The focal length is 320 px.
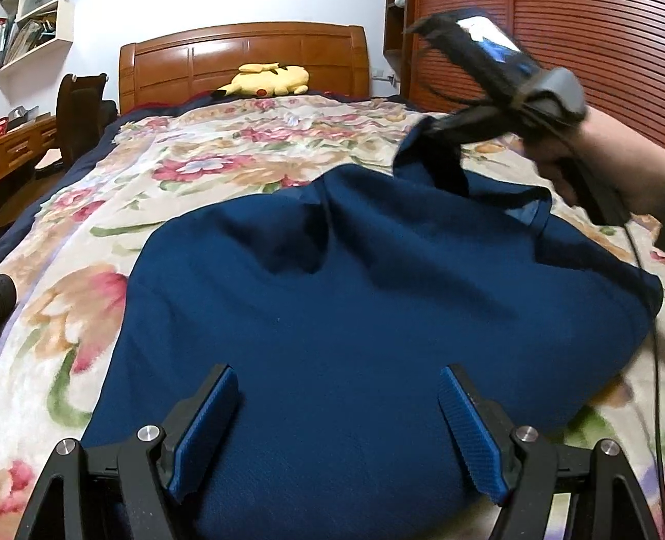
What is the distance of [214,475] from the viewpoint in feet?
0.263

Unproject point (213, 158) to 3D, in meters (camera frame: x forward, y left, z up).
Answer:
(0.594, 0.242, 0.231)

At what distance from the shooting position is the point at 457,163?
0.250 m

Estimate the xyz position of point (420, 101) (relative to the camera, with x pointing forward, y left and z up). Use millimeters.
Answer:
(1404, -435, 855)

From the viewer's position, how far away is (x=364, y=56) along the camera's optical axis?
1579mm

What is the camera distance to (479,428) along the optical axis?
73 mm

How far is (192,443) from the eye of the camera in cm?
6.9

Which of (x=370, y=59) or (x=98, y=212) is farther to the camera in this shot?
(x=370, y=59)

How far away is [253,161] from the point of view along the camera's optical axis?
1.867 ft

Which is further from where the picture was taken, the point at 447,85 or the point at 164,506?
the point at 447,85

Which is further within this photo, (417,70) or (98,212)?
(417,70)

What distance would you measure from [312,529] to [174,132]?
1206mm

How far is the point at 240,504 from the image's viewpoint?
75 mm

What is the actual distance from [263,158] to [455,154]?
438 millimetres

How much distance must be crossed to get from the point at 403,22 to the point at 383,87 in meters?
0.469

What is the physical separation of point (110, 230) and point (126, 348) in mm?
289

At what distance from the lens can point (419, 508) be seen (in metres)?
0.081
